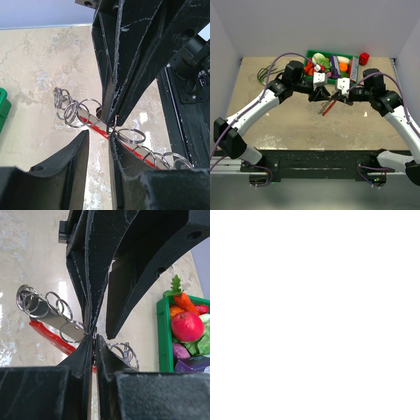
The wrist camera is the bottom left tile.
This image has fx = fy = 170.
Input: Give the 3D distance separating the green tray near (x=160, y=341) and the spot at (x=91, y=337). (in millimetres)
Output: 426
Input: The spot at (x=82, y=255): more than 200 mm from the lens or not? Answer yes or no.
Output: No
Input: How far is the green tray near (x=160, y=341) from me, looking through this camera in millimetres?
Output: 520
